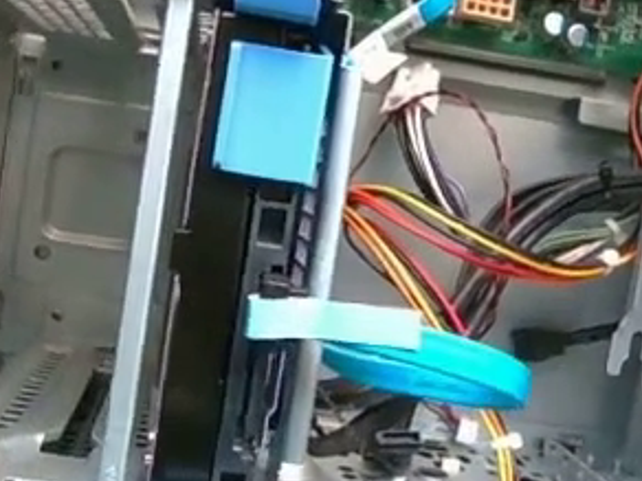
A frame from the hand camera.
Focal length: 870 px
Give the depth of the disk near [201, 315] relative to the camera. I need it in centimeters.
about 18.0 centimeters
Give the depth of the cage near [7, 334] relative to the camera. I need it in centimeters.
about 32.0 centimeters
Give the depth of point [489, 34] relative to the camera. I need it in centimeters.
about 32.3 centimeters
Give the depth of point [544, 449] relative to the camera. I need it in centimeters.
about 34.8 centimeters
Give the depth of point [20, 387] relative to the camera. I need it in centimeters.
about 25.5 centimeters
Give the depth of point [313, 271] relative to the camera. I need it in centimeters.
about 18.6 centimeters
